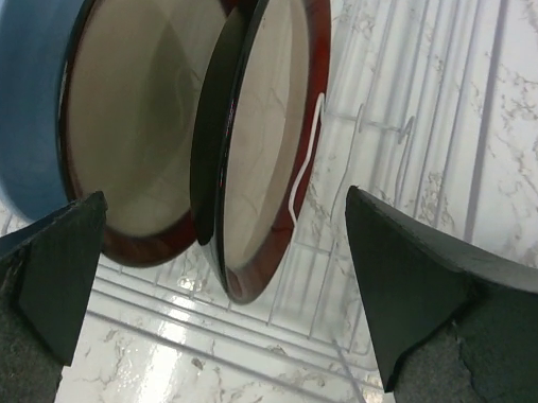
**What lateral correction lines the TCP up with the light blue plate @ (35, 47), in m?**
Just about 0.10 m to the left.

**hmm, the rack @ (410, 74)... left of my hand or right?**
I'm going with right.

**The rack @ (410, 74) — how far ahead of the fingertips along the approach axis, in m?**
Roughly 0.21 m ahead of the tips.

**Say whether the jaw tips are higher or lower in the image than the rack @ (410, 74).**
The jaw tips are lower in the image.

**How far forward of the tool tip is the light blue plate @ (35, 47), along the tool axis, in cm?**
About 10 cm along the axis.

